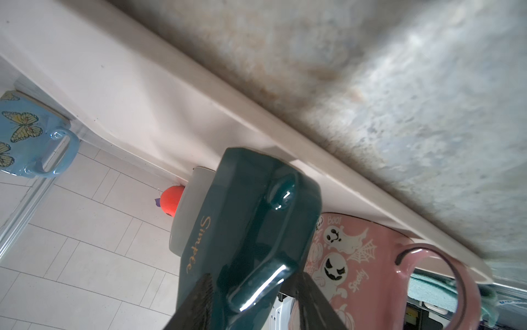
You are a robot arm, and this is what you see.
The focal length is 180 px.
the handle near x=410, y=253 L-R distance from jaws: 12.3 cm right
the blue butterfly mug L-R distance from jaws: 35.6 cm left
the blue butterfly mug depth along approach from the fingertips: 24.7 cm
fingertip plane to the handle near x=410, y=253: 4.0 cm
